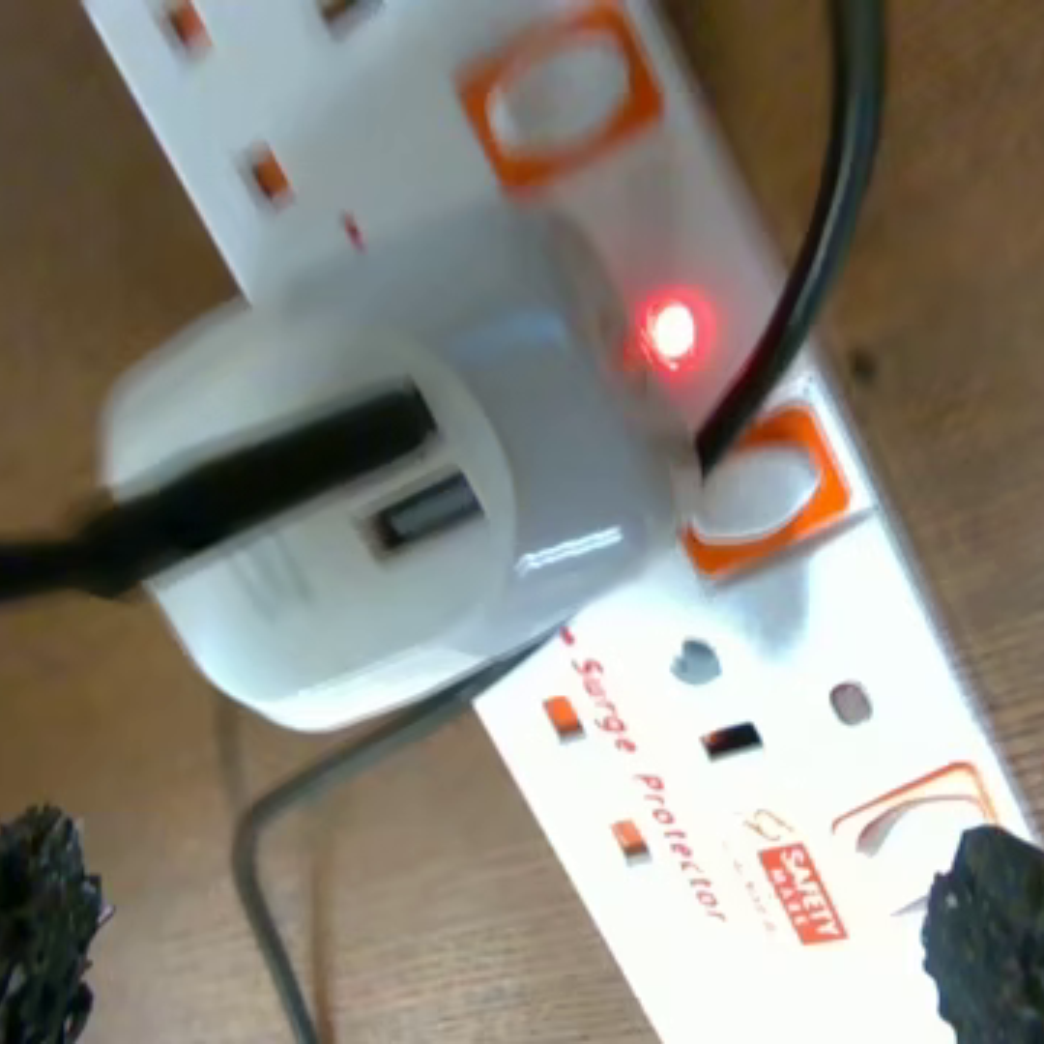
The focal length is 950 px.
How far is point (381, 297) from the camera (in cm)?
9.2
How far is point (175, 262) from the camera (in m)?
0.166
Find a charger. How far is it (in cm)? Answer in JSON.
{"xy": [424, 566], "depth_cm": 9.8}
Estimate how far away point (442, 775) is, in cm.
18.3
